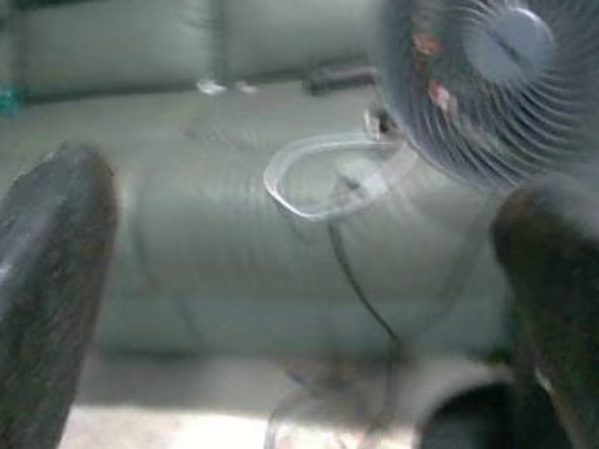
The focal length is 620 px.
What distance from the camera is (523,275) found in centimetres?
9.7

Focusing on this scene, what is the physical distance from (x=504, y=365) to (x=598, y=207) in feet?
3.61

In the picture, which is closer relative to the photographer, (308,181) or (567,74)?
(567,74)

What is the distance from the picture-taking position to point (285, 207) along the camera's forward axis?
0.88 m

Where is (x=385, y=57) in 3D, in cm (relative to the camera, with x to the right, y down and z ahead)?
(7.9, -15.3, 56.5)

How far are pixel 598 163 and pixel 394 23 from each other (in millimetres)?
208

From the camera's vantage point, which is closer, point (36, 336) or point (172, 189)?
point (36, 336)

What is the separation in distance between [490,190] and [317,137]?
0.50 m

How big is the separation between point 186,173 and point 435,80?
0.50 metres

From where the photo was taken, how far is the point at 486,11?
0.51 m

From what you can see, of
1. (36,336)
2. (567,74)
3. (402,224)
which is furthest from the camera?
(402,224)

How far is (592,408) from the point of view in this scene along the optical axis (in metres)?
0.08

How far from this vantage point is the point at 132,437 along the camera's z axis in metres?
1.11

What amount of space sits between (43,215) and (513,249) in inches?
2.76

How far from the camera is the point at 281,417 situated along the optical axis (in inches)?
43.20

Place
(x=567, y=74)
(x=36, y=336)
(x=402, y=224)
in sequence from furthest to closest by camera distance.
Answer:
(x=402, y=224)
(x=567, y=74)
(x=36, y=336)

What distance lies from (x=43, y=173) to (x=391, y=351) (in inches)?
38.67

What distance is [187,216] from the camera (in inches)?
36.30

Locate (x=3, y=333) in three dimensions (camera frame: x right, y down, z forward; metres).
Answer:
(-0.030, 0.011, 0.062)

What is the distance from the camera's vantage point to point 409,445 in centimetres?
101.8

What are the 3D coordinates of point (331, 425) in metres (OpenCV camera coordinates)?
(0.053, 0.335, 1.070)

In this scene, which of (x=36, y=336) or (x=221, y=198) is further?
(x=221, y=198)

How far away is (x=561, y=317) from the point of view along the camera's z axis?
0.280 feet
